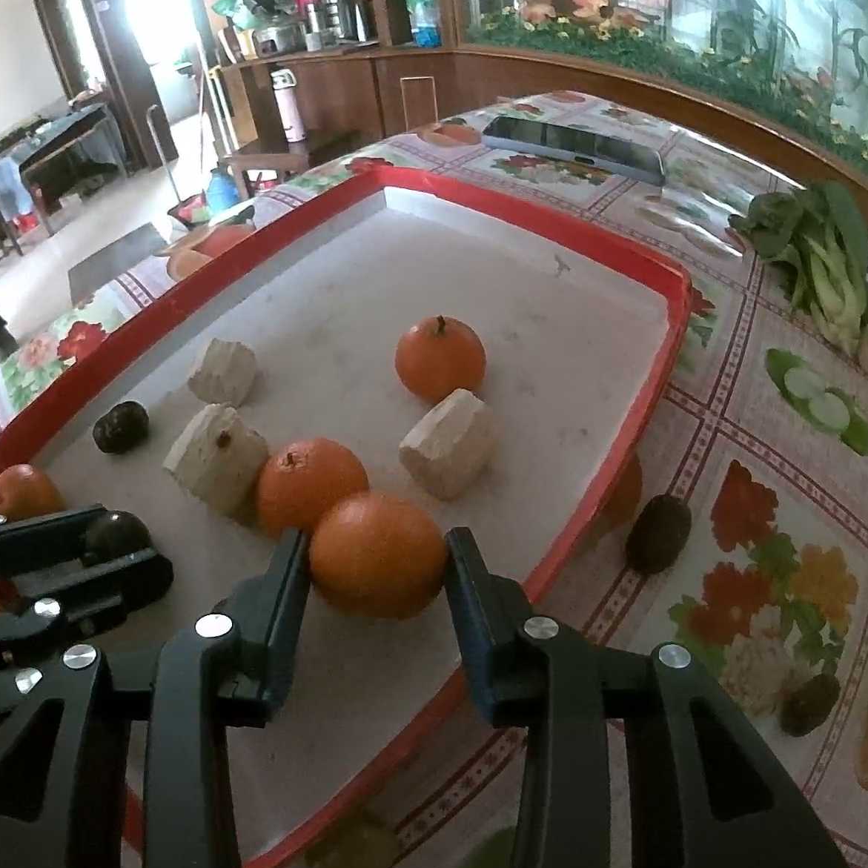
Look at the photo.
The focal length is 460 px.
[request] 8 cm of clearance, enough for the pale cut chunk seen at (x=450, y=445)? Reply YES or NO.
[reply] YES
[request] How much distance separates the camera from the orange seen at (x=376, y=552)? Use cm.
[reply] Maybe 10.2 cm.
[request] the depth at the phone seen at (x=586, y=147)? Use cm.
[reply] The camera is 30.8 cm from the phone seen at (x=586, y=147).
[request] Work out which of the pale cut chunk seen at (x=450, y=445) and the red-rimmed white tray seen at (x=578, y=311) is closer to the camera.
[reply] The pale cut chunk is the nearer one.
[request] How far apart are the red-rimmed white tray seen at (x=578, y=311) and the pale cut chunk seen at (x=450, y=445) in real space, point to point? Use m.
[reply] My estimate is 0.112 m.
